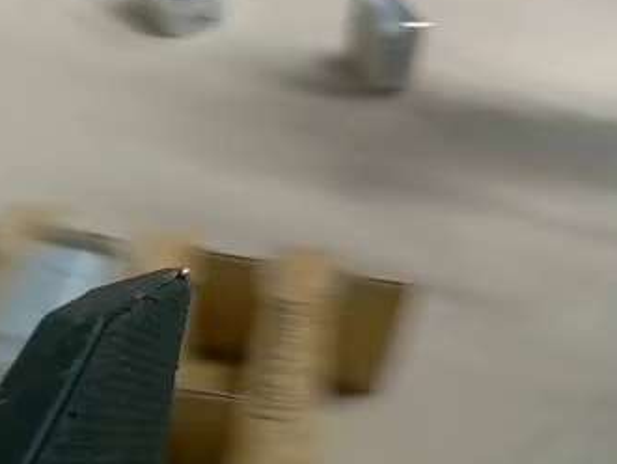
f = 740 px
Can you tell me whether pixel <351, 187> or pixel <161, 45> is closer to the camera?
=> pixel <351, 187>
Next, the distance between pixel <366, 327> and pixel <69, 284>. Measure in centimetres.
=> 8.7 centimeters
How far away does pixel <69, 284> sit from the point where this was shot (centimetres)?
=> 21.3 centimeters
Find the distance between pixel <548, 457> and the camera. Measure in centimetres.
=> 23.4 centimeters
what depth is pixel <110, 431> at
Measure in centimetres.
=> 7.5 centimeters
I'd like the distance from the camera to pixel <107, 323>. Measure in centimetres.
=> 7.8 centimeters
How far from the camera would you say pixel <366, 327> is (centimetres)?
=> 22.9 centimeters
